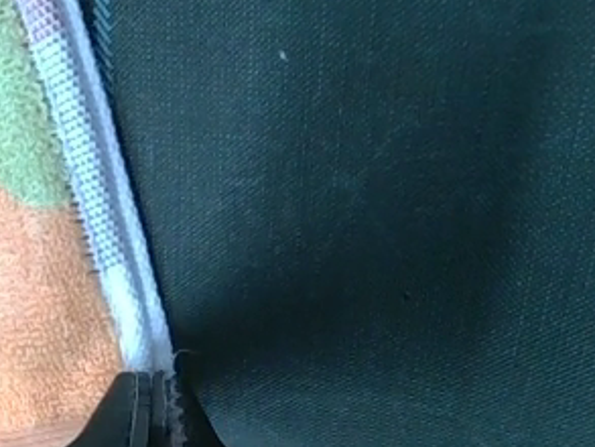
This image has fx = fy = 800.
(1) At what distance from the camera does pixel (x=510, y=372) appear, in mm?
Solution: It's about 129mm away.
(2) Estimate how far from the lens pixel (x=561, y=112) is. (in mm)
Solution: Looks like 115mm.
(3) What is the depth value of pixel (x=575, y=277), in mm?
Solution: It's about 122mm away.
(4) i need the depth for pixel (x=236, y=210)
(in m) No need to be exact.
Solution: I'd say 0.13m.
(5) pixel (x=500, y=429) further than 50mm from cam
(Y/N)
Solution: Y.
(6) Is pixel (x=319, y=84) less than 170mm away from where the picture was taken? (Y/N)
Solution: Y.
